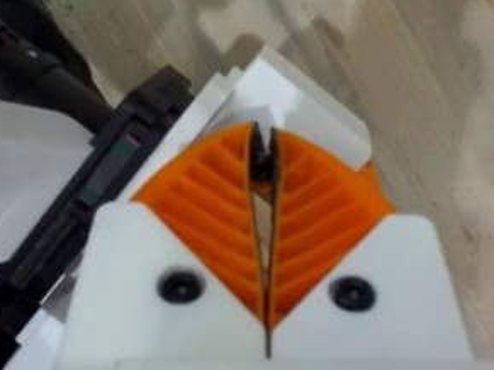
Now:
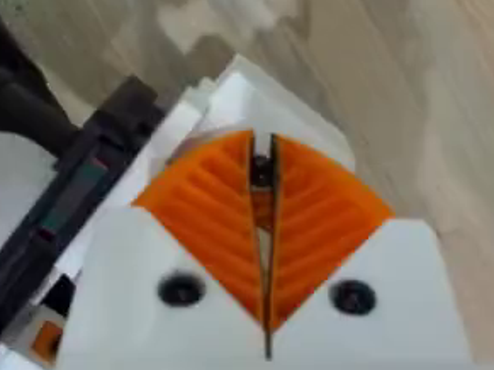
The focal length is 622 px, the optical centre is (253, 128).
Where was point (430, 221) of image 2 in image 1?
[460, 223]
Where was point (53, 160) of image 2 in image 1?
[90, 136]
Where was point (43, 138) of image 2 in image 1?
[82, 116]
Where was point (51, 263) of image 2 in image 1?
[86, 235]
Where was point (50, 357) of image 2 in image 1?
hidden
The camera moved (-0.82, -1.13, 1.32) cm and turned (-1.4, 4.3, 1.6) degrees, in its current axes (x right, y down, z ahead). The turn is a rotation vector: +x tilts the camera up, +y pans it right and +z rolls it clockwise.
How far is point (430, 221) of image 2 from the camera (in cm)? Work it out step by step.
Same point in image 1: (460, 223)
Lens distortion: small
Without the rotation = (460, 223) rotated by (1.4, -4.3, -1.6) degrees = (411, 201)
Disparity in y = 201 - 221 = -20 px
Pixels from centre = 201 - 128 = 73 px
Depth = (focal length * move down - pixels from centre * move ahead) / disparity = (622 * (-1.13) - 73 * 1.32) / (-20) = (-702.86 - 96.36) / (-20) = -799.22 / (-20) = 40.0 cm
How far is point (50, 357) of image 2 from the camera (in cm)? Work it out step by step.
Same point in image 1: hidden, so can't triangulate
Depth by eye: about 22.9 cm
